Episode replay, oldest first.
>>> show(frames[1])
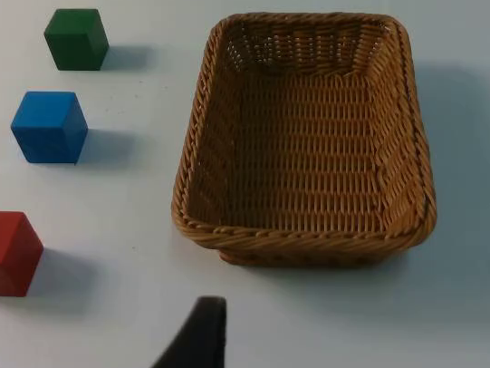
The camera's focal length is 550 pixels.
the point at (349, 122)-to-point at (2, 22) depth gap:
17 centimetres
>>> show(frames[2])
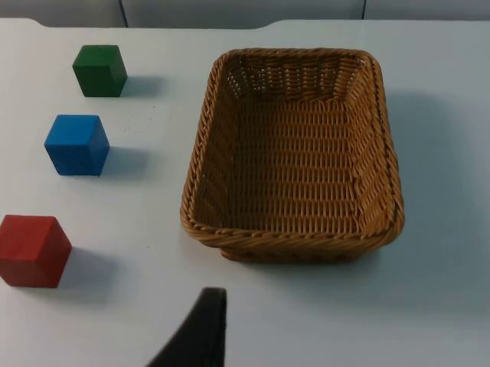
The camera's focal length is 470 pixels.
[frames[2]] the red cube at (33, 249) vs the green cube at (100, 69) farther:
the green cube
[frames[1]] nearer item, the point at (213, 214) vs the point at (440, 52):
the point at (213, 214)
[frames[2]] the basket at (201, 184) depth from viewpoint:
44 centimetres
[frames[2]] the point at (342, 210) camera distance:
49 centimetres
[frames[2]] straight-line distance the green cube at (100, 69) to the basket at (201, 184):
27 centimetres
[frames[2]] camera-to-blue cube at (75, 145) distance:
51 centimetres
